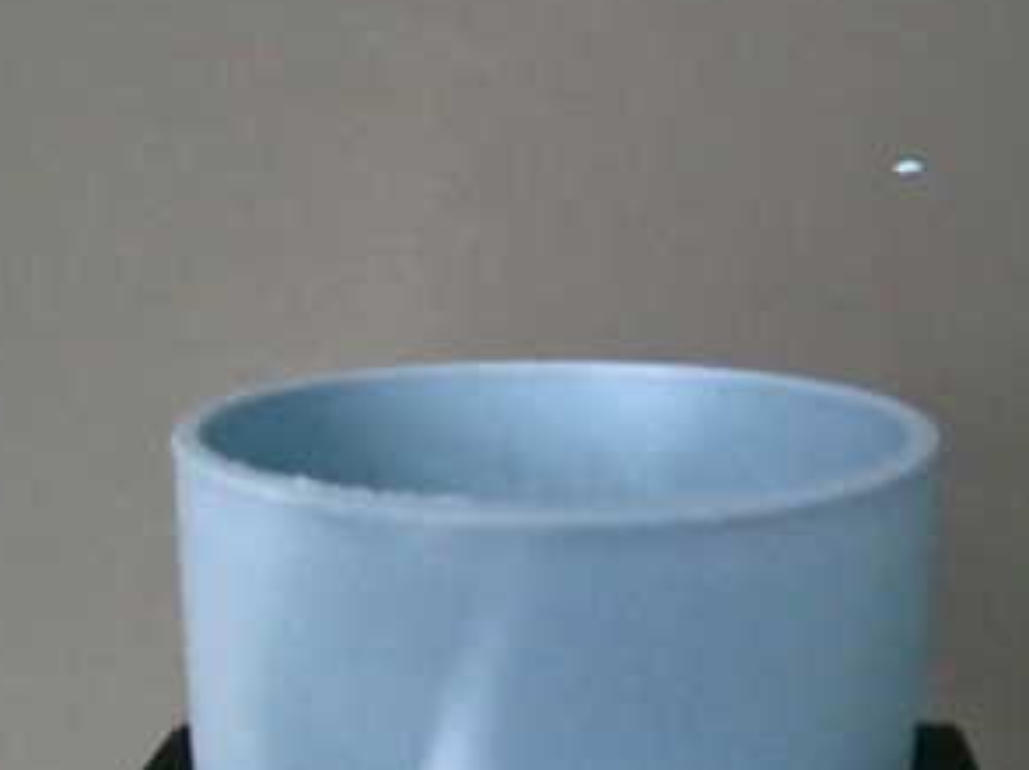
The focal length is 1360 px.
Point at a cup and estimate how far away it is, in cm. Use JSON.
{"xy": [554, 642], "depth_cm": 11.0}
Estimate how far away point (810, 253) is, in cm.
42.0
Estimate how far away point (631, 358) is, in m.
0.444
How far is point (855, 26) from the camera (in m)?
0.391
